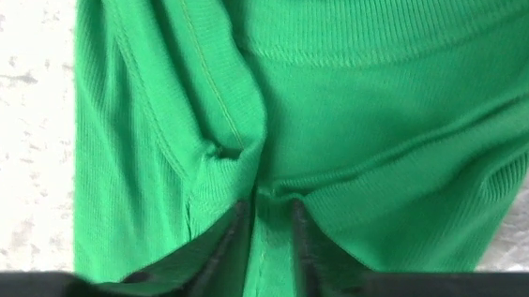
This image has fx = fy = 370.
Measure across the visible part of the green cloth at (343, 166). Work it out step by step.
Real span ≈ 19.1 cm
Edge pixels: (76, 166), (528, 166)
Apparent span = 528 - 76 = 452 px
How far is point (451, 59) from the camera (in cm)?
12.5
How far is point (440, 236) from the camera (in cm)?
13.6
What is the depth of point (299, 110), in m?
0.14
